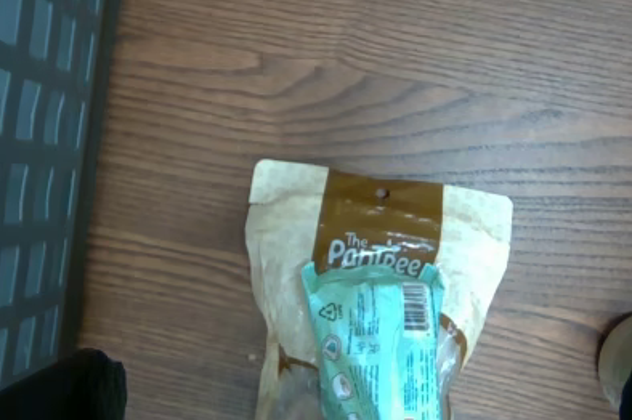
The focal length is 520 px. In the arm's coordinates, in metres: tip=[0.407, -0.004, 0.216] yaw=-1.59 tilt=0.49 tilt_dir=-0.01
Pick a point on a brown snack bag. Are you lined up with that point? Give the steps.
Brown snack bag: at (339, 220)
Where the gripper would land: (367, 273)
Gap right in the image ≈ -0.017 m
Gap up in the image ≈ 0.028 m
Image right, in the arm's axes = (cos(yaw), sin(yaw)) = (cos(-1.59), sin(-1.59)) = (-0.019, -1.000)
Image up, in the arm's axes = (-sin(yaw), cos(yaw)) = (1.000, -0.019)
Move = gap right × image right + gap up × image up = -0.017 × (-0.019, -1.000) + 0.028 × (1.000, -0.019) = (0.028, 0.016) m
New position = tip + move = (0.407, -0.004) + (0.028, 0.016) = (0.435, 0.012) m
Distance to move = √(0.028² + 0.016²) = 0.032 m
Lined up (within 0.02 m)? 0.032 ≥ 0.02, so no
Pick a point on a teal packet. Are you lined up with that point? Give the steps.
Teal packet: at (374, 306)
Where the gripper would land: (367, 273)
Gap right in the image ≈ 0.003 m
Gap up in the image ≈ -0.016 m
Image right, in the arm's axes = (cos(yaw), sin(yaw)) = (cos(-1.59), sin(-1.59)) = (-0.019, -1.000)
Image up, in the arm's axes = (-sin(yaw), cos(yaw)) = (1.000, -0.019)
Move = gap right × image right + gap up × image up = 0.003 × (-0.019, -1.000) + (-0.016) × (1.000, -0.019) = (-0.016, -0.003) m
New position = tip + move = (0.407, -0.004) + (-0.016, -0.003) = (0.391, -0.007) m
Distance to move = √((-0.016)² + (-0.003)²) = 0.016 m
Lined up (within 0.02 m)? 0.016 < 0.02, so yes
